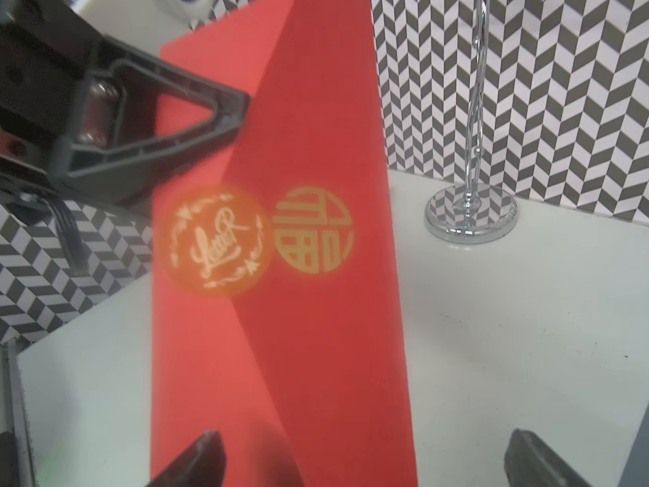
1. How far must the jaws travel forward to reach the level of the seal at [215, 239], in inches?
1.6 in
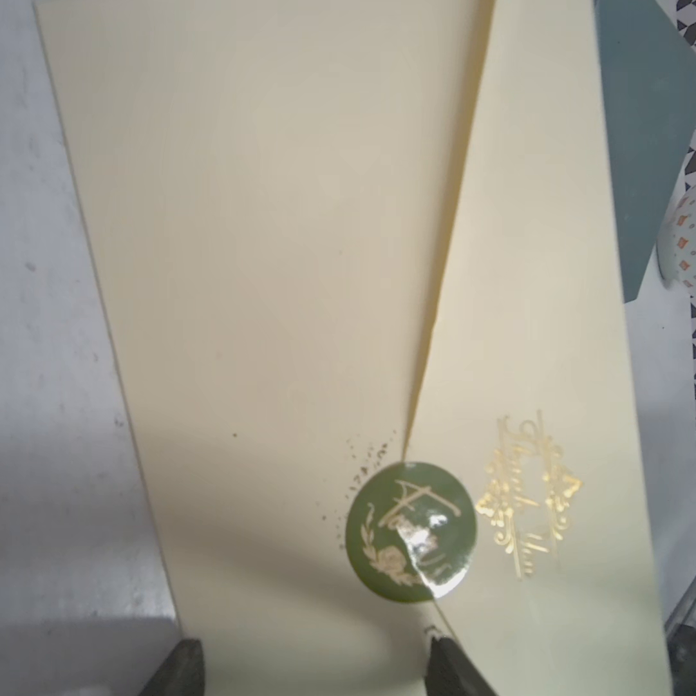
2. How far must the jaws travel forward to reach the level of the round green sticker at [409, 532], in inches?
0.5 in
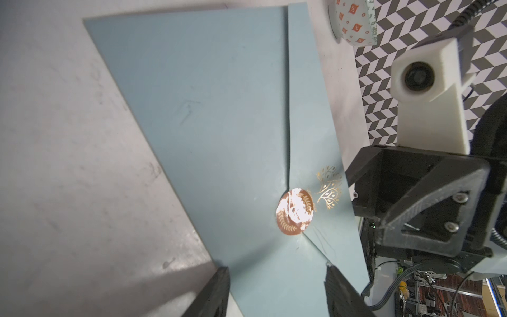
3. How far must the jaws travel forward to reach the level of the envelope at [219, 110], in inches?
1.1 in
